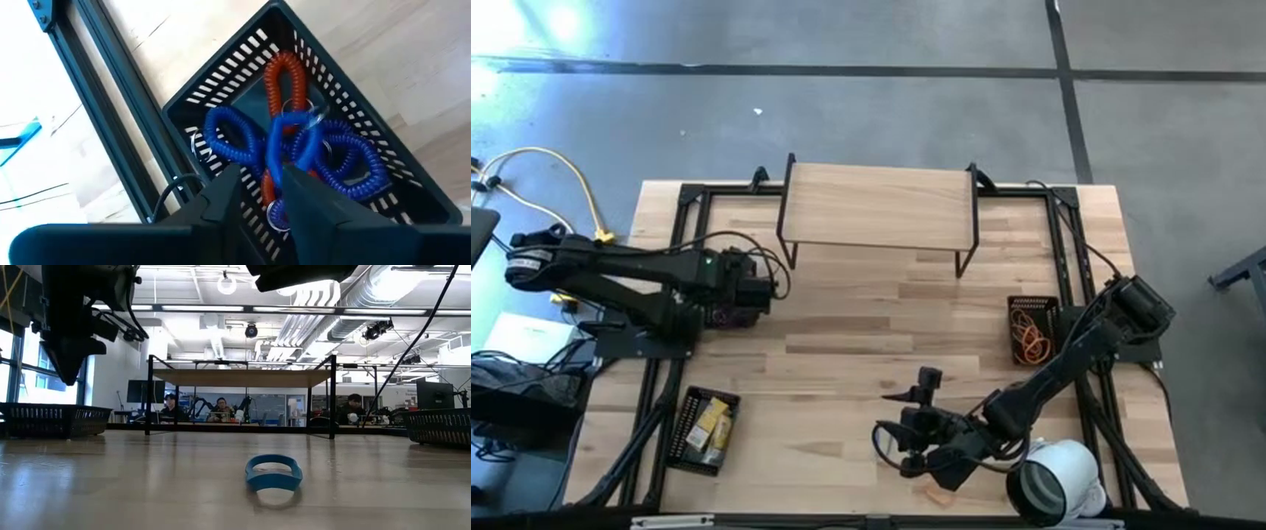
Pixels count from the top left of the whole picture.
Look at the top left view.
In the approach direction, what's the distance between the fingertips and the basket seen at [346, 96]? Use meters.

0.044 m along the approach axis.

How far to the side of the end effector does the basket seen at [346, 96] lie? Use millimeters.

55 mm right, more or less.

